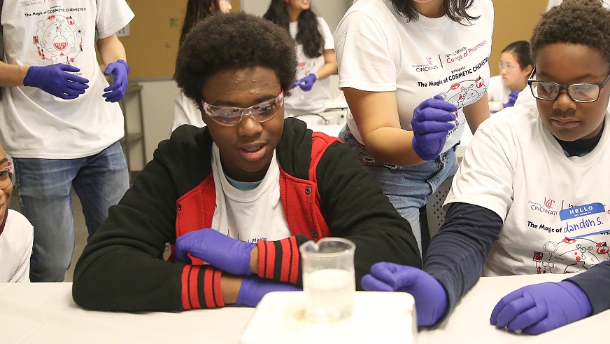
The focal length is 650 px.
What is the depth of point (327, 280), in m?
0.833
